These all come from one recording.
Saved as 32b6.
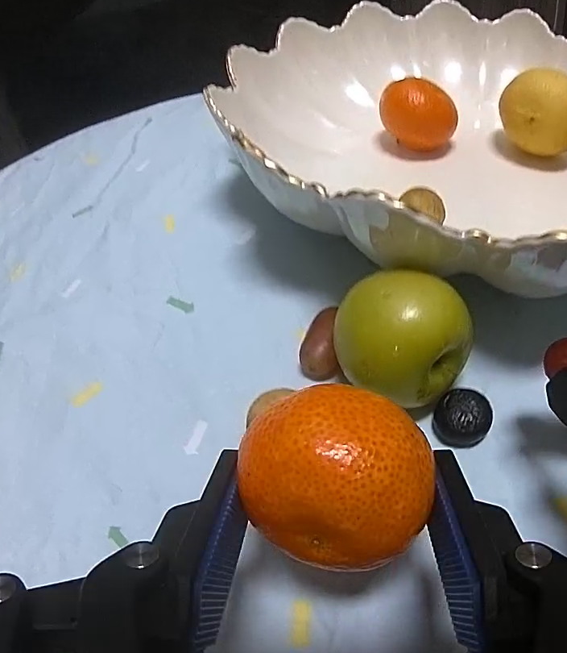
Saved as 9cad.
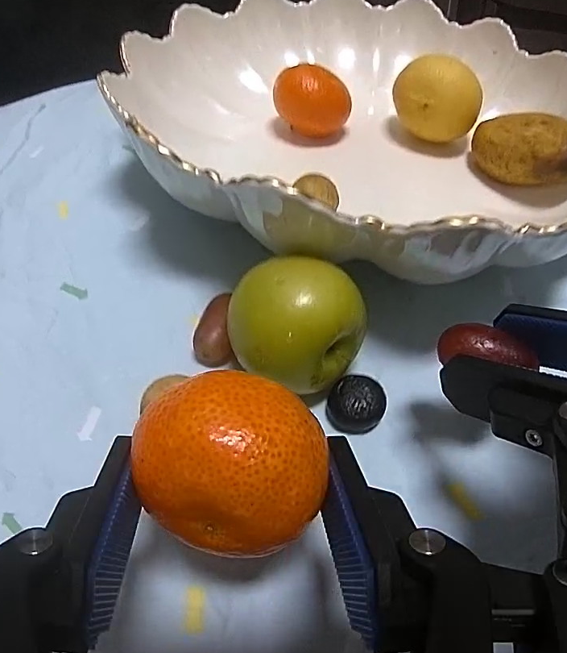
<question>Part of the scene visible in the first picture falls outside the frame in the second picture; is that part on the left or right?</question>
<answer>Left</answer>
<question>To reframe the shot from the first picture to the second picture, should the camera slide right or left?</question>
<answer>Right</answer>
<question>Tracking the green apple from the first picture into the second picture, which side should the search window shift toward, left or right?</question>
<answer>Left</answer>
